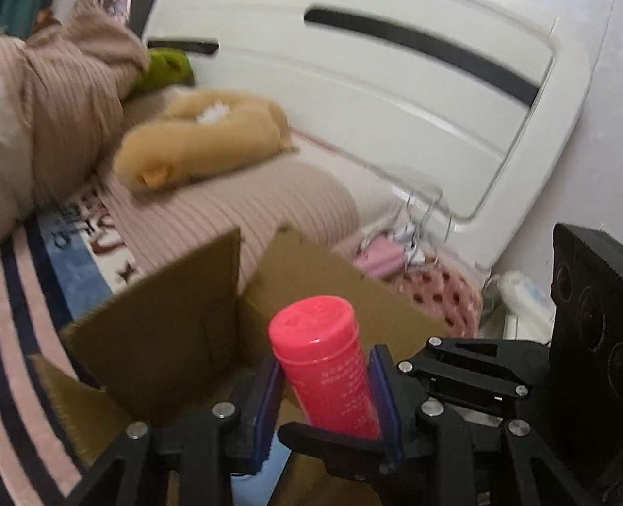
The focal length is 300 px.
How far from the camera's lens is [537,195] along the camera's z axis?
16.71 inches

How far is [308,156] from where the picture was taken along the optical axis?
50.6 cm

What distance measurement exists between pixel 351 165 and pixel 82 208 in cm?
50.5

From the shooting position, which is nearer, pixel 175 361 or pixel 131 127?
pixel 175 361

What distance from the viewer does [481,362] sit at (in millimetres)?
130

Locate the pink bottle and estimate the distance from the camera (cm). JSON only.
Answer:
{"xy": [329, 365], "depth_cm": 9.2}

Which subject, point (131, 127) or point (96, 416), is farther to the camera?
point (131, 127)

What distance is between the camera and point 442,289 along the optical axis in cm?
46.0

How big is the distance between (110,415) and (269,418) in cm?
13.7

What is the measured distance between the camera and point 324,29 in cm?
53.1

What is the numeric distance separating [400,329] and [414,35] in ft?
1.848

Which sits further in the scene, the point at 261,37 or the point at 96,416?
the point at 261,37

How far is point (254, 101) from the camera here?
542 millimetres

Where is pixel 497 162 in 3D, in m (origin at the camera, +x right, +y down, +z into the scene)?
(0.334, -0.173, 0.448)

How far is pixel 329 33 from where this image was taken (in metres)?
0.530

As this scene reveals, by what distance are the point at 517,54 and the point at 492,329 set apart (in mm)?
601

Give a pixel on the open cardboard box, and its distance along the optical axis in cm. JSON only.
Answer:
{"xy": [169, 336], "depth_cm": 18.1}

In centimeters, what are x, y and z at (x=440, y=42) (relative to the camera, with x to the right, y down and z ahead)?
(23.6, -41.0, 42.5)

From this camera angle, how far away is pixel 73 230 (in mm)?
387
